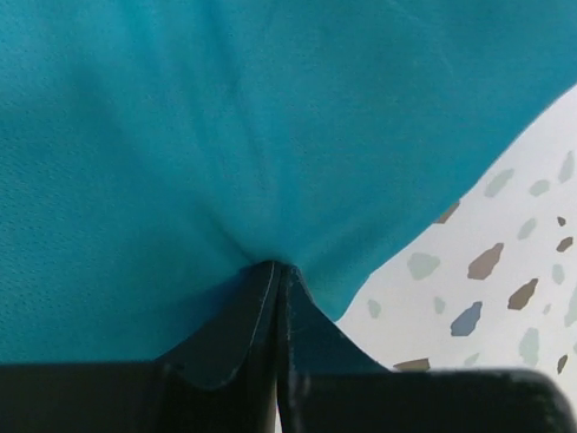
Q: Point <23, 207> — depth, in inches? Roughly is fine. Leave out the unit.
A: 5
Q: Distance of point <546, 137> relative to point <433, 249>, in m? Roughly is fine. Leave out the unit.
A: 0.07
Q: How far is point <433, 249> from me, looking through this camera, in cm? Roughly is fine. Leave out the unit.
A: 18
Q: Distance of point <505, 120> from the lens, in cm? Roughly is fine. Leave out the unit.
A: 17
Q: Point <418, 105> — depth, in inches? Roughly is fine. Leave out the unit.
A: 6
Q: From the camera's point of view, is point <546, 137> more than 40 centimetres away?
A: no
